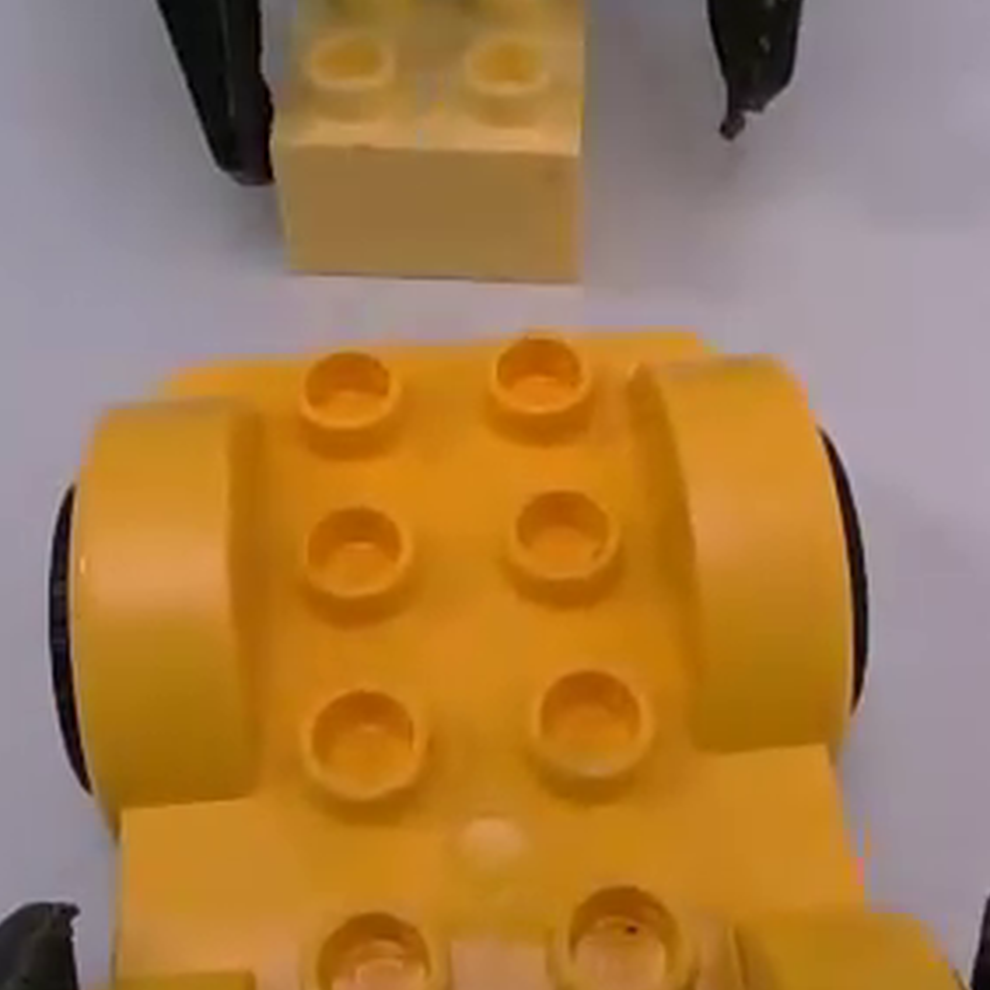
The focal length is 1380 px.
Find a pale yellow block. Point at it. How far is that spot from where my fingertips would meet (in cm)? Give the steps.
Where the fingertips would meet: pixel (542, 984), depth ≈ 9.5 cm
Pale yellow block: pixel (428, 197), depth ≈ 14.6 cm
Forward = object depth - fingertip depth = 14.6 - 9.5 = 5.1 cm
Right of the fingertips ≈ -1.2 cm
Down from the fingertips ≈ -6.5 cm
Distance = √(forward² + right² + down²) = √(5.1² + (-1.2)² + (-6.5)²) = 8.3 cm
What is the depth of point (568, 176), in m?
0.144
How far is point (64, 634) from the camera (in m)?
0.101
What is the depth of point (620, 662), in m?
0.099
